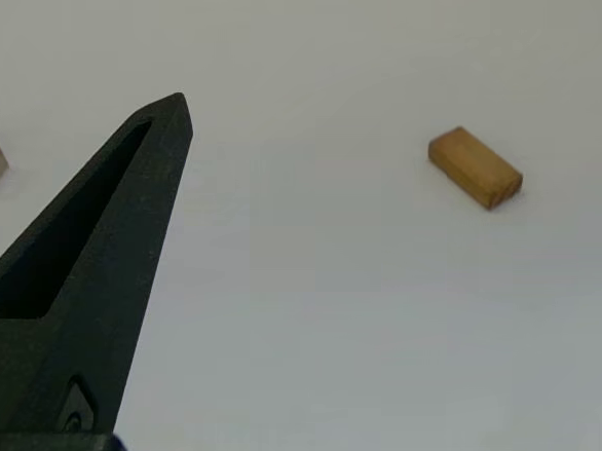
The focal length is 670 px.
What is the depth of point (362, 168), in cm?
43.3
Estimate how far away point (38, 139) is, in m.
0.455
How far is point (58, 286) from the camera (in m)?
0.088
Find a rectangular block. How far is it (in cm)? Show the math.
Location: (475, 168)
Endpoints: (438, 136), (511, 198)
Size in pixels = sqrt((511 - 438)^2 + (198 - 136)^2) = 96 px
Actual size ≈ 6.2 cm
Distance from the camera = focal length * actual size / size in pixels = 670 * 6.2 / 96 = 43.3 cm
